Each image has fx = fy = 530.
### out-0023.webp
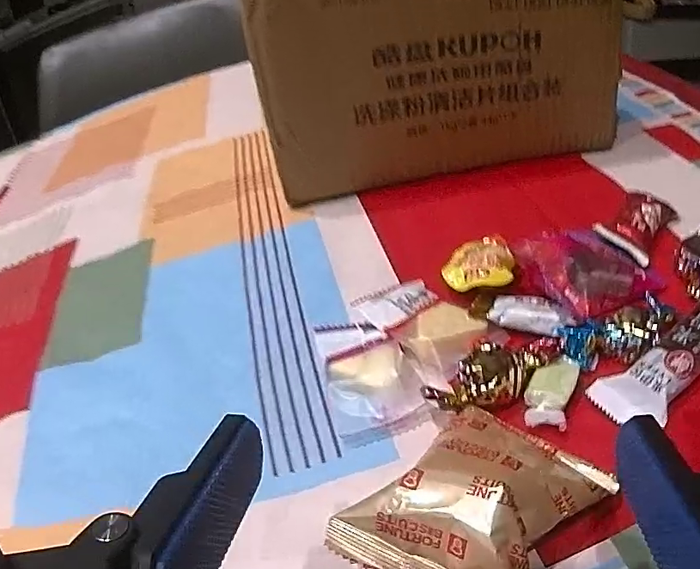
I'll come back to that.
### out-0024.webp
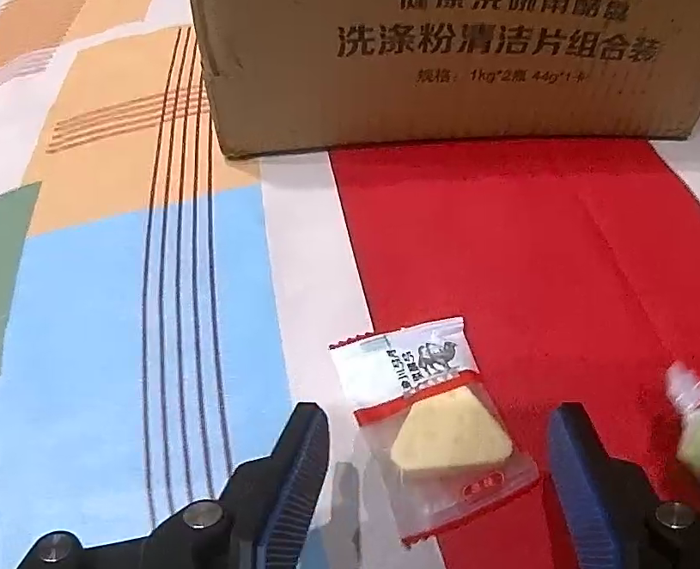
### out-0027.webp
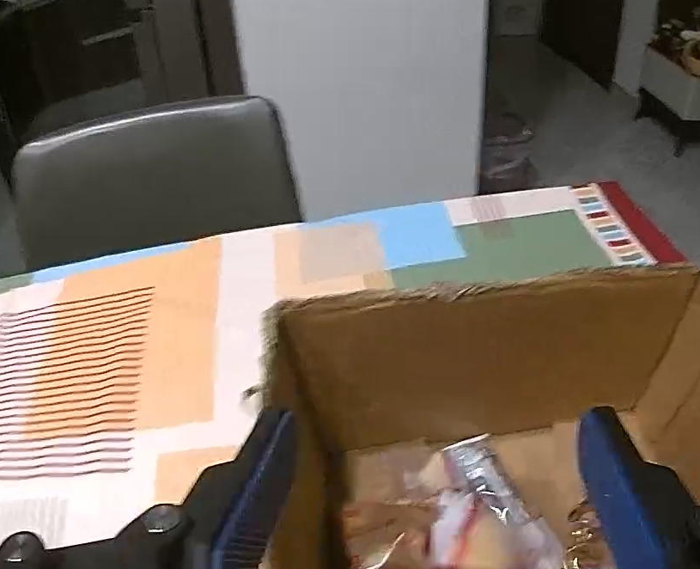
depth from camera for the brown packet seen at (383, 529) Close to 28.6 cm.
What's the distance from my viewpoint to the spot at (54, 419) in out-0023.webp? 24.0 cm or so.
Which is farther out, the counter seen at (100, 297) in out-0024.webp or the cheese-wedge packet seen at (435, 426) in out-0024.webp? The counter is further.
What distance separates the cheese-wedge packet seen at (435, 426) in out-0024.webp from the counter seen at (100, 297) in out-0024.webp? 13.1 cm
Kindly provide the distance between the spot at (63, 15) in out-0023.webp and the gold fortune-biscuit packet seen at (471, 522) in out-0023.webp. They're about 358.6 cm apart.
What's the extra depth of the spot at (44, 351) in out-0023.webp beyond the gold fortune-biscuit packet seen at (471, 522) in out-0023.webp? It's 15.1 cm farther away.
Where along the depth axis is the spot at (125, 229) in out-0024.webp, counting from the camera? I'd say 20.6 cm.
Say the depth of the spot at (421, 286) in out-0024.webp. About 18.3 cm.
